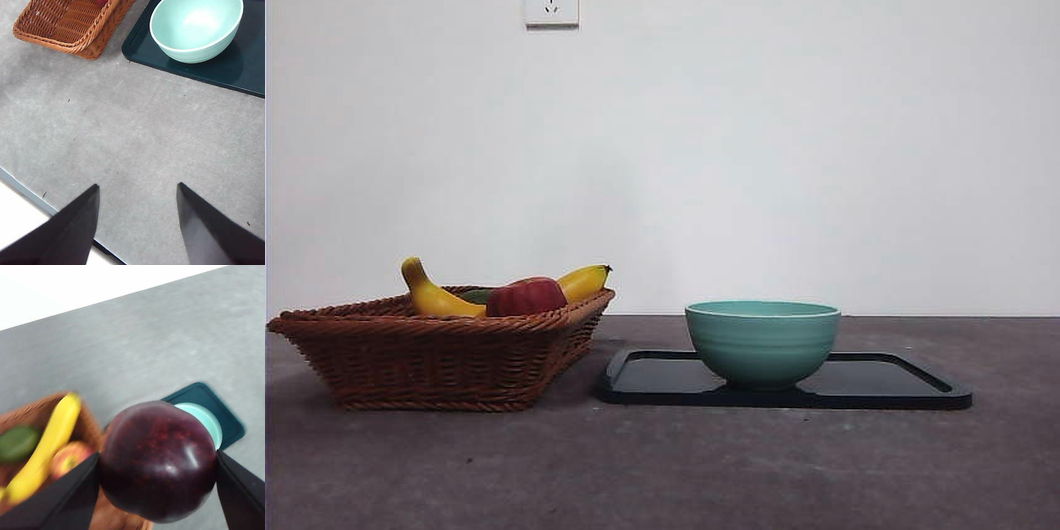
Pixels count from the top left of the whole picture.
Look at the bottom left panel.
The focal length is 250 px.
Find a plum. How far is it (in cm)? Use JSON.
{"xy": [159, 459], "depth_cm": 9.9}
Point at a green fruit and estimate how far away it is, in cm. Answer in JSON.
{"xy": [14, 442], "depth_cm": 40.6}
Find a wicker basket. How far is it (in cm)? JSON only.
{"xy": [19, 417], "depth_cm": 43.1}
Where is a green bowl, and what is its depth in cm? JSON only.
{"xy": [205, 419], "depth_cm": 49.5}
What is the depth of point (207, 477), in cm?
10.5
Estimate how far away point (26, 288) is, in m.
0.570
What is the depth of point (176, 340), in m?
0.671
